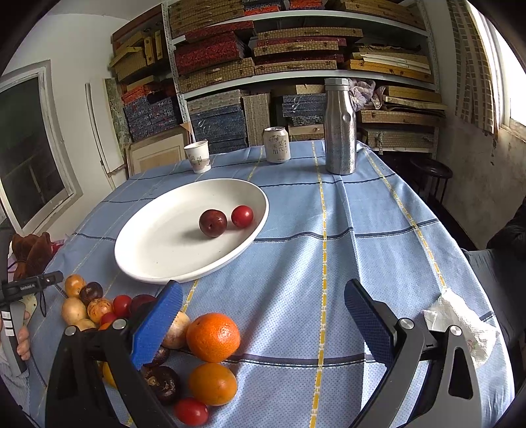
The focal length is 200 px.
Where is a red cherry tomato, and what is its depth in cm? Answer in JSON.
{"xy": [242, 216], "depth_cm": 28.0}
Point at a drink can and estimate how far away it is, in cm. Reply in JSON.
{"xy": [277, 145], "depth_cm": 47.5}
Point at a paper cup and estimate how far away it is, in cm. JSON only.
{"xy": [198, 156], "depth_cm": 52.1}
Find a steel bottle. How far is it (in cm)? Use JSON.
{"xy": [340, 126], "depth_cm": 35.5}
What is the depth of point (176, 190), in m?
0.386
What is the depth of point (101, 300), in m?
0.185
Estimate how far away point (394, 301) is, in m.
0.165
